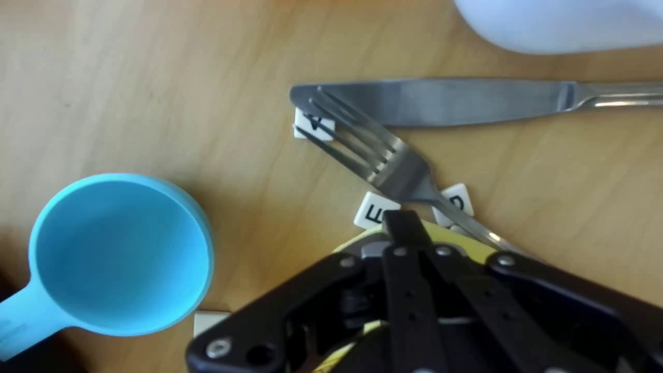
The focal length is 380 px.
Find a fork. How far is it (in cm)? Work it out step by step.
Position in the image: (394, 169)
Edges: (402, 202), (429, 165)
Span in pixels = sqrt((429 - 402)^2 + (202 - 165)^2) = 46 px
True span ≈ 2.2 cm
Depth = focal length * true span / span in pixels = 380 * 2.2 / 46 = 18.2 cm
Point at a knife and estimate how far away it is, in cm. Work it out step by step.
Position in the image: (441, 101)
Edges: (476, 78), (477, 123)
Span in pixels = sqrt((477 - 476)^2 + (123 - 78)^2) = 45 px
True span ≈ 2.1 cm
Depth = focal length * true span / span in pixels = 380 * 2.1 / 45 = 17.7 cm
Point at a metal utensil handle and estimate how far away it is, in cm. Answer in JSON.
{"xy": [613, 95], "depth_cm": 18.1}
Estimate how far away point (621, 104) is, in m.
0.18
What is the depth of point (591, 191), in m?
0.20
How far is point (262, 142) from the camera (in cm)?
18.0
